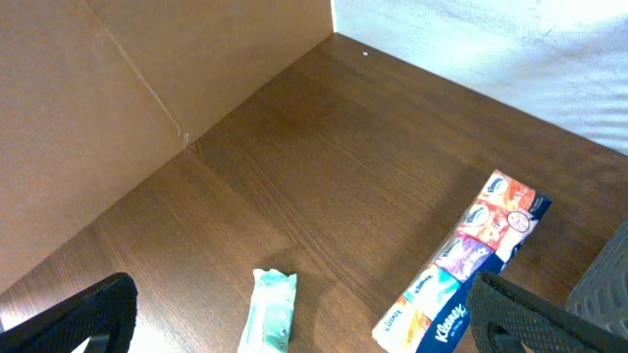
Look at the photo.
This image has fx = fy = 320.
fingertips to the pale green packet, forward component along the tool axis only?
7.7in from the fingertips.
In this wrist-cam shot, is the pale green packet on the left or the right side of the fingers?
Pretty sure it's left.
